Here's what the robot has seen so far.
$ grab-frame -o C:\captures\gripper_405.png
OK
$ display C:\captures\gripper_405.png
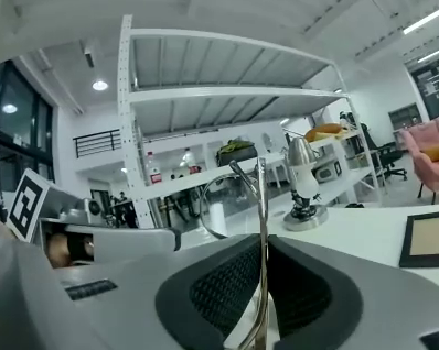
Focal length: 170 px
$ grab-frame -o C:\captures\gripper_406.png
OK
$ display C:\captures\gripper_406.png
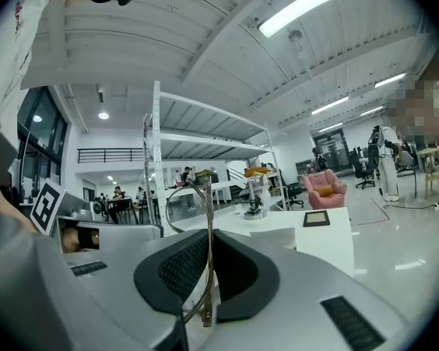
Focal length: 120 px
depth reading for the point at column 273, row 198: 195.3 cm
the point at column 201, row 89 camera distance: 199.1 cm
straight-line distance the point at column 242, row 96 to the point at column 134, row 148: 566.8 cm
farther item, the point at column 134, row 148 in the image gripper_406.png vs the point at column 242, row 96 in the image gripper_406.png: the point at column 134, row 148 in the image gripper_406.png
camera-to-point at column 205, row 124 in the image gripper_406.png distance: 153.0 cm
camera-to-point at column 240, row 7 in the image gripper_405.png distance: 144.2 cm
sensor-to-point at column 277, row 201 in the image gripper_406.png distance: 170.2 cm
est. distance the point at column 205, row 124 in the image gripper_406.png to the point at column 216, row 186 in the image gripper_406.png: 97.4 cm
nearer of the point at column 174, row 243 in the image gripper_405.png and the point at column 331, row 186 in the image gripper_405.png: the point at column 174, row 243 in the image gripper_405.png
